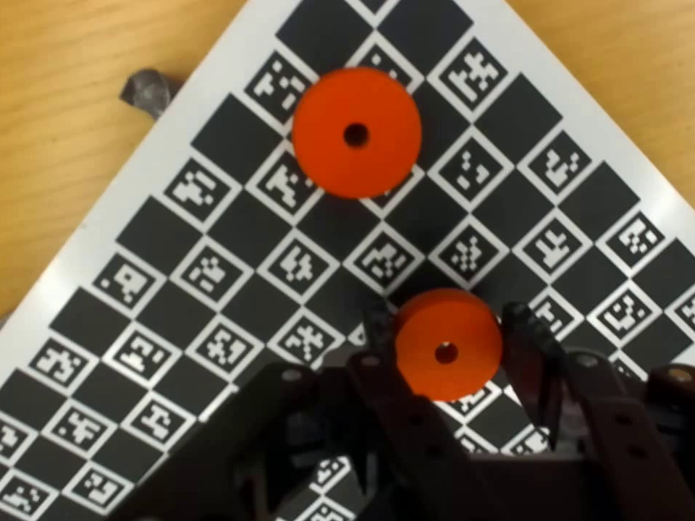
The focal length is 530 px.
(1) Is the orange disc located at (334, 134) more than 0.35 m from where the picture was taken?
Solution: No
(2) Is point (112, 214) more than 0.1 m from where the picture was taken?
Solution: Yes
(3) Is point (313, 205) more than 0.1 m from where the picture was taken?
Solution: Yes
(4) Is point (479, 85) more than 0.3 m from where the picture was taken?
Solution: No
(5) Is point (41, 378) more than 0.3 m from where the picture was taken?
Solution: No
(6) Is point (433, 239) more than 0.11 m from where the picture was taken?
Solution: Yes
